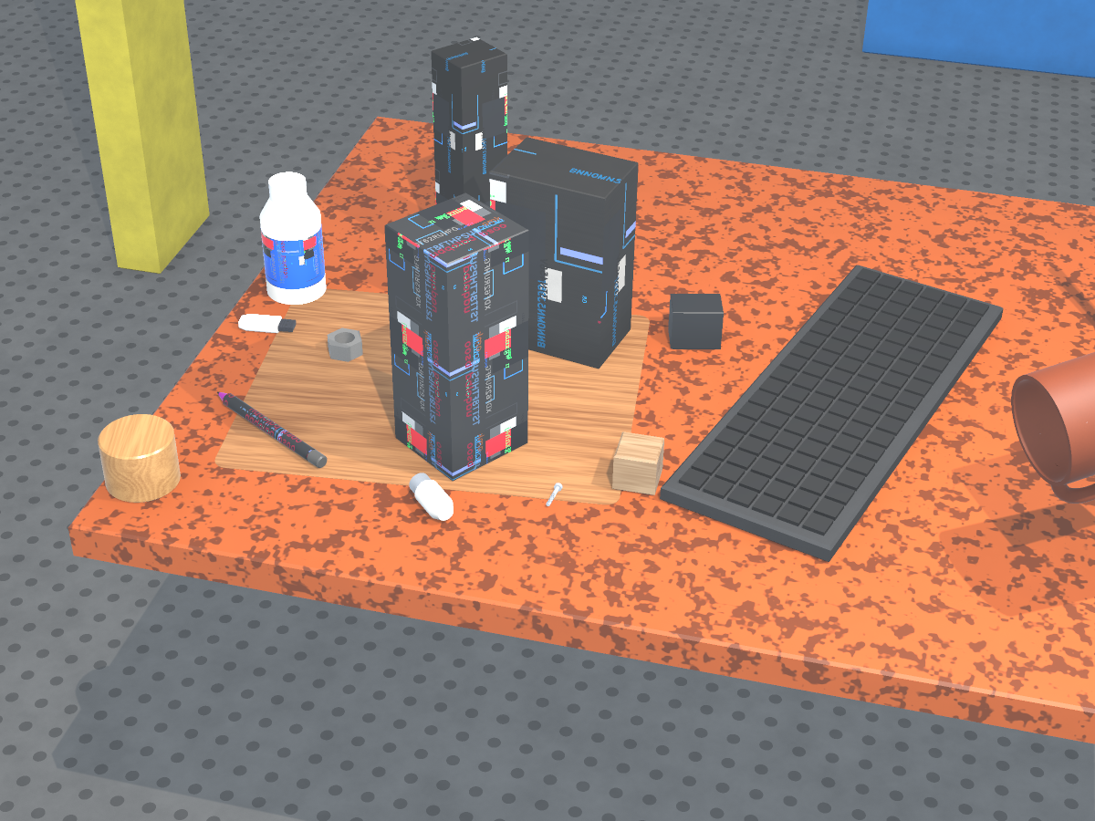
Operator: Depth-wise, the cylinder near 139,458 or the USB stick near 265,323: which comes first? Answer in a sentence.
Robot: Of the cylinder near 139,458 and the USB stick near 265,323, the shallower in depth is the cylinder.
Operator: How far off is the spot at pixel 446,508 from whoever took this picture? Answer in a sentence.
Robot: From where the picture was taken, the spot at pixel 446,508 is about 1.18 m away.
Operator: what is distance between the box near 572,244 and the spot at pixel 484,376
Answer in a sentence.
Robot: The actual distance between the box near 572,244 and the spot at pixel 484,376 is close to 0.15 m.
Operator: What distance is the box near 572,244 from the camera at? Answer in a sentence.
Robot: The distance between the lens and the box near 572,244 is 1.29 m.
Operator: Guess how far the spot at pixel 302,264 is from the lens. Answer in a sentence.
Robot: From the viewpoint of this photo, the spot at pixel 302,264 is 1.40 m away.
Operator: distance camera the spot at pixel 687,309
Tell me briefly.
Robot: The spot at pixel 687,309 sits 1.35 m from the camera.
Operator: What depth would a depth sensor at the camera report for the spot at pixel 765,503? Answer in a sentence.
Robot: The camera's distance to the spot at pixel 765,503 comes out to 1.18 m.
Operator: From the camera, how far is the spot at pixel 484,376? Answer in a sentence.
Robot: The spot at pixel 484,376 lies at roughly 1.20 m from the camera.
